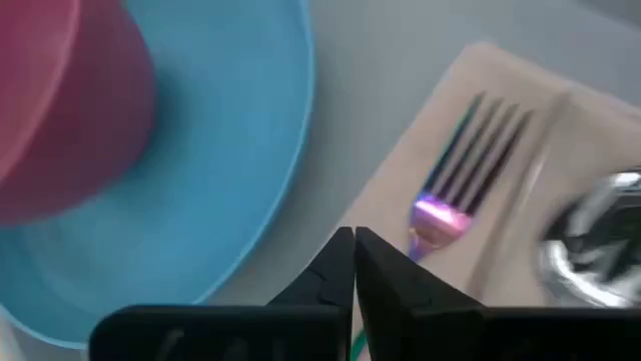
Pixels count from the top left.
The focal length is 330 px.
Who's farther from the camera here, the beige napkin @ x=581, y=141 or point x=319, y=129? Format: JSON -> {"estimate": "point x=319, y=129"}
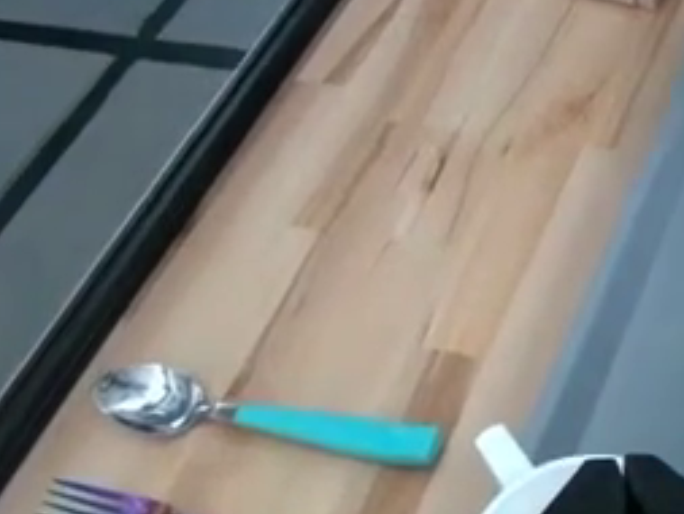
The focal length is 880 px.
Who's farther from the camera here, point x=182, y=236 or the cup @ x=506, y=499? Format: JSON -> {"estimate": "point x=182, y=236"}
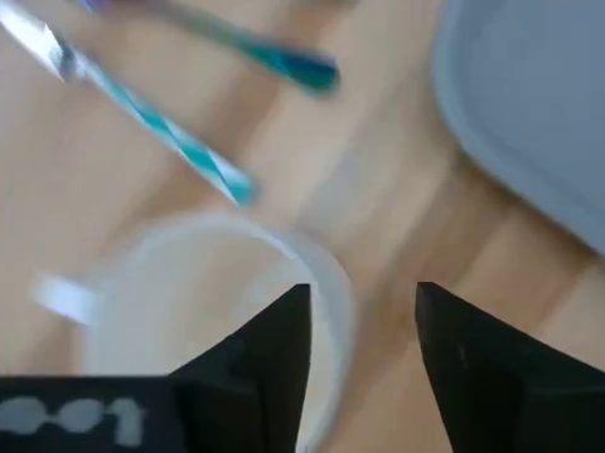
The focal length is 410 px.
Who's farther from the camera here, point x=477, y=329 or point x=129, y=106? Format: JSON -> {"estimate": "point x=129, y=106"}
